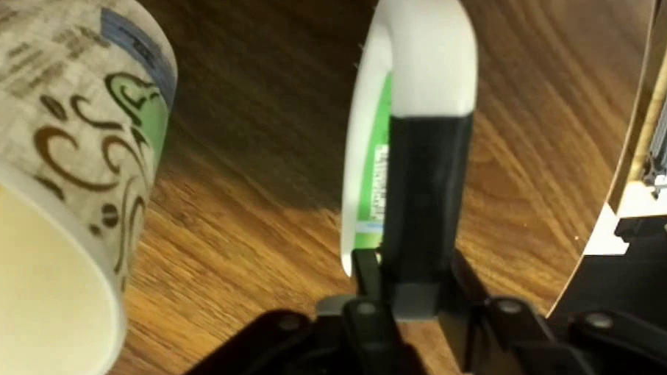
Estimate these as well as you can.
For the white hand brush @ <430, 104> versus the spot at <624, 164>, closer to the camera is the white hand brush @ <430, 104>.
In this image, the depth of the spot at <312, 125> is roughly 22 cm.
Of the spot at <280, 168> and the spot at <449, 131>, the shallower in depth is the spot at <449, 131>.
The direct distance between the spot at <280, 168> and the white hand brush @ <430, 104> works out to 11 cm.
